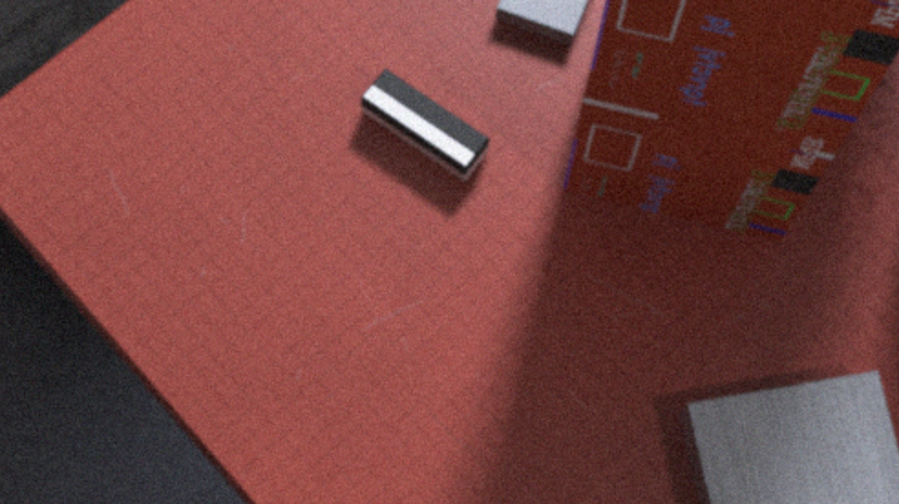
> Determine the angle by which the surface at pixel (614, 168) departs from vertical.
0 deg
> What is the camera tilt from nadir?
19 deg
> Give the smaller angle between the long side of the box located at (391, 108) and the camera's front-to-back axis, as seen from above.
57 deg
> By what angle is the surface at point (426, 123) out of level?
0 deg
